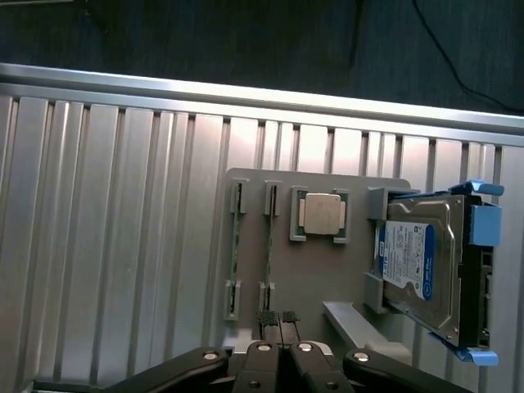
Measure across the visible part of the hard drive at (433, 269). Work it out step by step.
True span ~ 10.1 cm
Edge pixels: (431, 330), (436, 195)
Span in the image = sqrt((436 - 431)**2 + (330 - 195)**2) = 135 px
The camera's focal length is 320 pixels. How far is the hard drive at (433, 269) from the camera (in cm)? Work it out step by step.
Distance = focal length * true span / span in the image = 320 * 10.1 / 135 = 23.9 cm
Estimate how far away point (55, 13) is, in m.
1.202
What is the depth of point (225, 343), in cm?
32.8
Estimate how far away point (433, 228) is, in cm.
24.4
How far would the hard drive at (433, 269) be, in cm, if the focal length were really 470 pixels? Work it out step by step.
Distance = focal length * true span / span in the image = 470 * 10.1 / 135 = 35.2 cm
